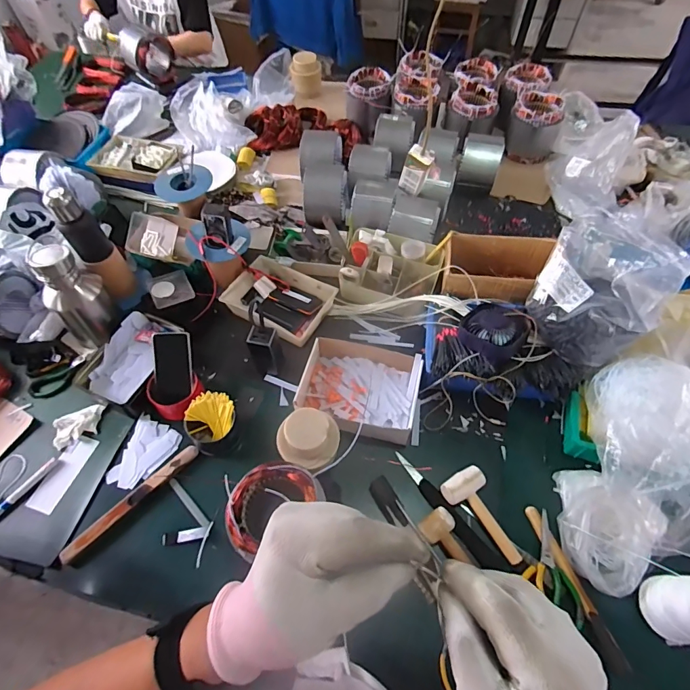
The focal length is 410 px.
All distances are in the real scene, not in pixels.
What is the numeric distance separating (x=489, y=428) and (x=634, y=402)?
0.875 ft

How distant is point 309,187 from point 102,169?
676 millimetres

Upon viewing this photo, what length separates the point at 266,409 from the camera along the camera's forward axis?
36.23 inches

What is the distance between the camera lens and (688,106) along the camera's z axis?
1.804 meters

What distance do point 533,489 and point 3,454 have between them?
107.9 centimetres

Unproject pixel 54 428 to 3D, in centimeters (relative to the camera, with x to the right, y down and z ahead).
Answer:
(-62.0, 17.9, 88.6)

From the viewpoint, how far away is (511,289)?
3.072ft

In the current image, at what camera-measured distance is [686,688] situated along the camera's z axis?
69.5cm

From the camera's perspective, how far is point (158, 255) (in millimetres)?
1052

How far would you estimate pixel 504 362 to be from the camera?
0.822 metres

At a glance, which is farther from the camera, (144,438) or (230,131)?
(230,131)

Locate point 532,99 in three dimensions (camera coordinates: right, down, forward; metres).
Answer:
(0.586, -0.766, 1.297)

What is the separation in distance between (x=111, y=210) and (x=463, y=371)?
1023 millimetres

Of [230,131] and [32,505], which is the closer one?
[32,505]

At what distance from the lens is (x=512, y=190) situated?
1297mm

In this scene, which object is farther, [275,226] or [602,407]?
[275,226]

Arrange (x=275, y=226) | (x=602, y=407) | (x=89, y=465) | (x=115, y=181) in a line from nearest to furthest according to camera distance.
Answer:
(x=602, y=407), (x=89, y=465), (x=275, y=226), (x=115, y=181)

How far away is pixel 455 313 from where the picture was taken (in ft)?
2.995

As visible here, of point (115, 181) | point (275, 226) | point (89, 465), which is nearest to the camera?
point (89, 465)

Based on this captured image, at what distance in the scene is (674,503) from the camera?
769 mm

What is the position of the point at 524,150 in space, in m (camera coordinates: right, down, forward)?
(0.587, -0.636, 1.359)

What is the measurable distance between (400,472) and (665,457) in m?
0.428

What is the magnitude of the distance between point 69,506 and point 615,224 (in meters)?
1.185
